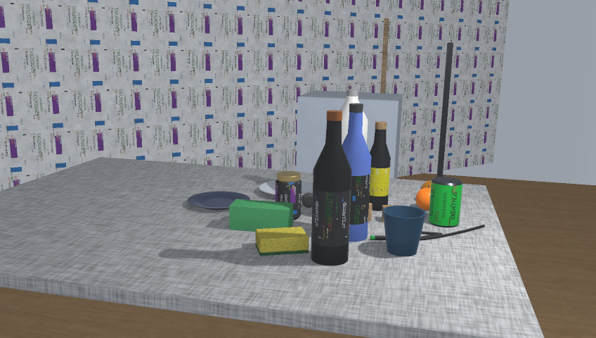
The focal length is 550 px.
Say which is more distant from the camera: the box at (x=259, y=215) or the plate at (x=216, y=199).
The plate, it's more distant.
How far does point (x=193, y=333) lie from the point of view of this shot?
The depth is 257 cm.
As seen in the photo, which lies farther from the camera: point (x=69, y=336) or the sponge at (x=282, y=241)?
Point (x=69, y=336), I'd say.
Given the bottle at (x=359, y=174) and point (x=382, y=167), return the one farther from the camera.
My answer is point (x=382, y=167).
